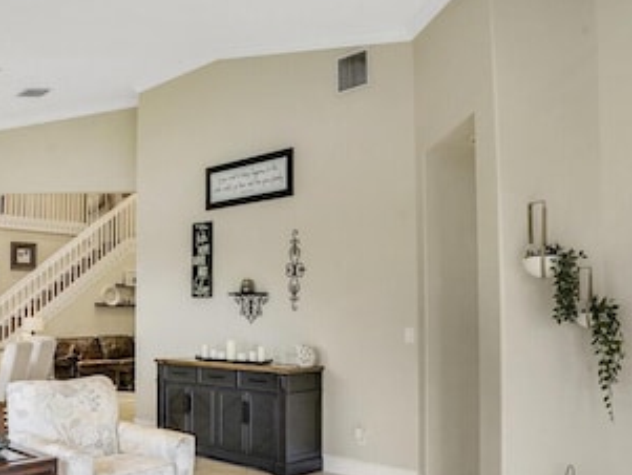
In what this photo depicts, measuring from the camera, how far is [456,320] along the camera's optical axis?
16.4 ft

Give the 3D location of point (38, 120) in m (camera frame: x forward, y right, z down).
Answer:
(7.62, -3.26, -1.36)

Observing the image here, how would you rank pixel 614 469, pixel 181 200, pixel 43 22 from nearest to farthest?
pixel 614 469 < pixel 43 22 < pixel 181 200

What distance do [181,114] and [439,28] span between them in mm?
2761

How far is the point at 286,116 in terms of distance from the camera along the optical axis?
590 cm

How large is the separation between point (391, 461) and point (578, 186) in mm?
2443

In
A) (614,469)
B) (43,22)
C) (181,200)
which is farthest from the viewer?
(181,200)

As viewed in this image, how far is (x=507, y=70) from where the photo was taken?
390 cm

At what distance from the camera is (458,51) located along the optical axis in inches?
175

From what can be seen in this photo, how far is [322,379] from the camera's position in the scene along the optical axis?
17.9 feet

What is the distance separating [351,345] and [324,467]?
103 cm

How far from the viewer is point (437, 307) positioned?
16.2 feet

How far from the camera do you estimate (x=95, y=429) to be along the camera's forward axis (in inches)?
149

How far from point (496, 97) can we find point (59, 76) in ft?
13.6

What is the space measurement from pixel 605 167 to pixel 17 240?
9063mm

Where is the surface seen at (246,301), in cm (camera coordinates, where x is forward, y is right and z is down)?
(591, -63, 58)

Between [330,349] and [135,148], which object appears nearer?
[330,349]

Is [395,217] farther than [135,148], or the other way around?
[135,148]

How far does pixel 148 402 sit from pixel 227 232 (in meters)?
1.91

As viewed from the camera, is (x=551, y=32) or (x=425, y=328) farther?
(x=425, y=328)

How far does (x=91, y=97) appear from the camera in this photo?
7.10 meters

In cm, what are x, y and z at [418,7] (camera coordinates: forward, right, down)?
(500, 67, -157)

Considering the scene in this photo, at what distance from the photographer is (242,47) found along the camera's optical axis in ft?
19.5
